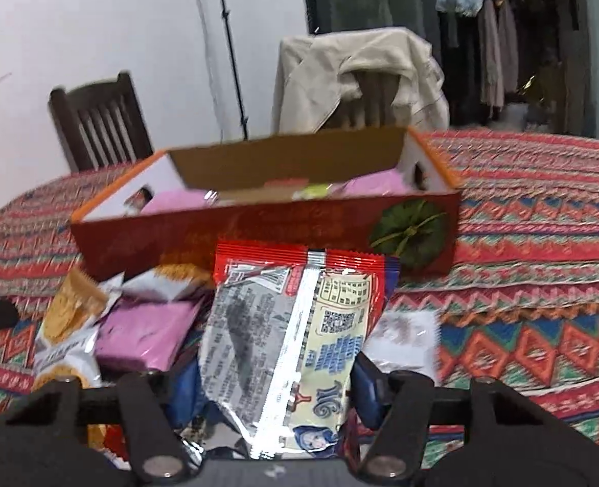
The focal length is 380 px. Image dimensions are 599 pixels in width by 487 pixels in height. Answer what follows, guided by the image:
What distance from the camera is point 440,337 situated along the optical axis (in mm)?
223

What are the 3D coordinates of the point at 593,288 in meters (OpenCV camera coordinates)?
(0.236, 0.031, 0.234)

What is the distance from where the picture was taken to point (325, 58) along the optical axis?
1105 mm

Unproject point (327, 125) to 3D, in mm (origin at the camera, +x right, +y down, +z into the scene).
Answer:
(96, -391, 1218)

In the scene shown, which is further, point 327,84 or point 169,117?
point 169,117

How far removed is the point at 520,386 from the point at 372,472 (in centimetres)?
17.2

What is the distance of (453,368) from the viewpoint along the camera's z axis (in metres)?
0.200

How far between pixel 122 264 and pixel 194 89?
59.46 inches

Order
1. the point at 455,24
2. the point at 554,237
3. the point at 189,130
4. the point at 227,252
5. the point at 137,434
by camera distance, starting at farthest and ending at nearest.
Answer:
the point at 455,24
the point at 189,130
the point at 554,237
the point at 227,252
the point at 137,434

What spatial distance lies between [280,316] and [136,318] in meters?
0.144

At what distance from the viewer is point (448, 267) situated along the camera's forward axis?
27.7cm

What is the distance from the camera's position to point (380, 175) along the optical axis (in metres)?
0.345

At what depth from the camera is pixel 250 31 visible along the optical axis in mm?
1659

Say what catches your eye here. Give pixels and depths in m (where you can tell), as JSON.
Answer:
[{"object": "red packet", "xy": [291, 336], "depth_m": 0.135}, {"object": "box", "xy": [266, 234]}]

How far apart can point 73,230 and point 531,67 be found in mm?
3899

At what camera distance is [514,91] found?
2.723 m

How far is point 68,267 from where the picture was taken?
36.7 centimetres

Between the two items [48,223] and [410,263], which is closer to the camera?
[410,263]
